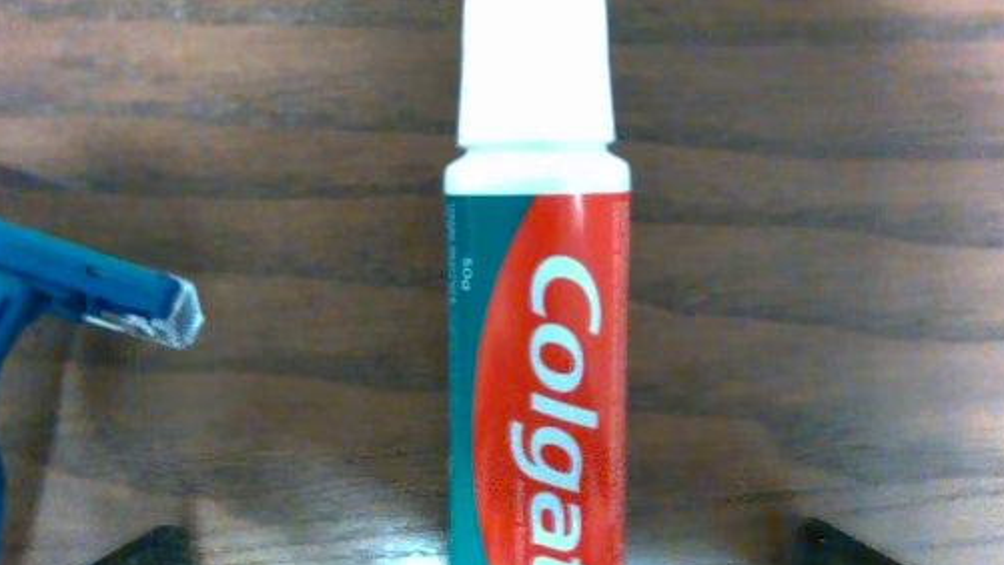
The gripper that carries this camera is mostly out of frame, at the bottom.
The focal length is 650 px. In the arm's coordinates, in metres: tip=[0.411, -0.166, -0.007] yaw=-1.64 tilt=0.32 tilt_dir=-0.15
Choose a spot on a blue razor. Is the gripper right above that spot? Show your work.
Blue razor: at (23, 275)
Going straight down, the gripper lands at: (470, 558)
Error right in the picture ≈ -0.054 m
Error up in the picture ≈ 0.042 m
Picture right, in the arm's axes = (cos(yaw), sin(yaw)) = (cos(-1.64), sin(-1.64)) = (-0.069, -0.998)
Picture up, in the arm's axes = (-sin(yaw), cos(yaw)) = (0.998, -0.069)
Move = error right * picture right + error up * picture up = -0.054 * (-0.069, -0.998) + 0.042 * (0.998, -0.069) = (0.046, 0.051) m
New position = tip + move = (0.411, -0.166) + (0.046, 0.051) = (0.457, -0.115) m
Length of the move = sqrt(0.046^2 + 0.051^2) = 0.069 m
Lined up (within 0.02 m)? 0.069 >= 0.02, so no
